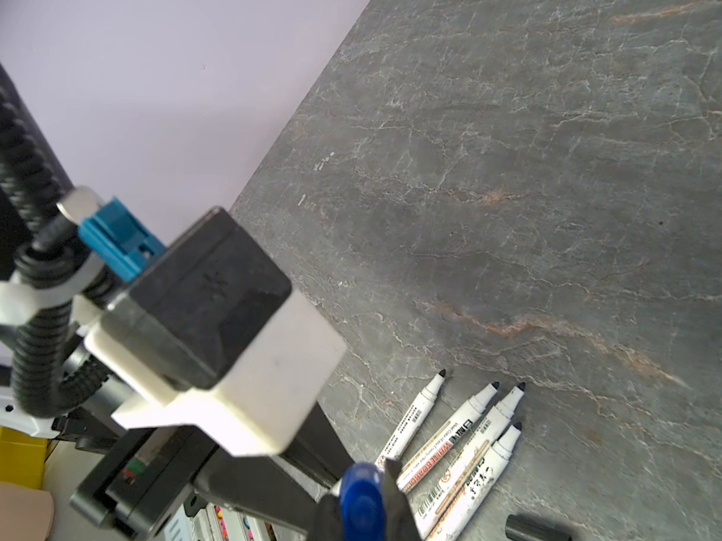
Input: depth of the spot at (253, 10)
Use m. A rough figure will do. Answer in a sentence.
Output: Looking through the camera, the spot at (253, 10) is about 0.59 m away.
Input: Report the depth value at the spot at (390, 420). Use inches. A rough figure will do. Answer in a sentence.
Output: Seen from the camera, the spot at (390, 420) lies at a depth of 13 in.
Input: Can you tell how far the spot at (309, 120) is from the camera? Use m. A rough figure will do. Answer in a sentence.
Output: The z-distance from the camera to the spot at (309, 120) is 0.61 m.
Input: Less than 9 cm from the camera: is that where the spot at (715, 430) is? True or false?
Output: False
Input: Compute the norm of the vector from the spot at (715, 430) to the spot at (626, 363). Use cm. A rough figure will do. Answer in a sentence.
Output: The direct distance between the spot at (715, 430) and the spot at (626, 363) works out to 5 cm.
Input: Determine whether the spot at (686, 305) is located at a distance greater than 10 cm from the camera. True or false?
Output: True
